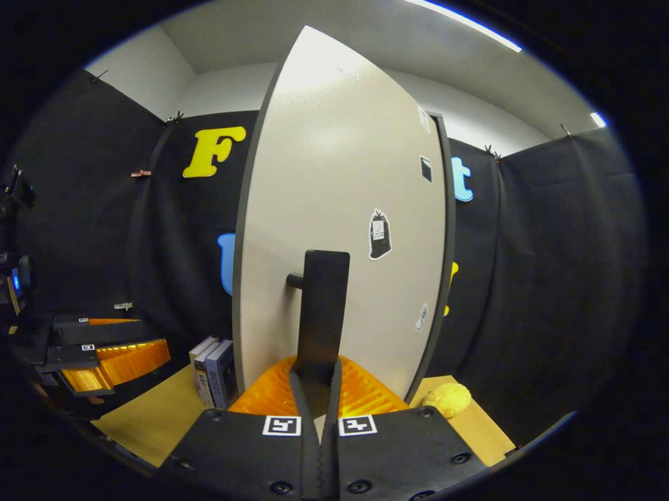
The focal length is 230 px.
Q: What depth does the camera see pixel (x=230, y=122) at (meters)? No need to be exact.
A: 0.79 meters
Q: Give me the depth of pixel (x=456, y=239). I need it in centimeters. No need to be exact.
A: 91 centimeters
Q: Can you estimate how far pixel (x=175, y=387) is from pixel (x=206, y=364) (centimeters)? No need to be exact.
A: 32 centimeters
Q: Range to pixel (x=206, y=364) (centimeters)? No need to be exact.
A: 47 centimeters
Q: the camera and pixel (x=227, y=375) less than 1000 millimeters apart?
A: yes
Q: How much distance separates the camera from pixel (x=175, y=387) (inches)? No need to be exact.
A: 20 inches
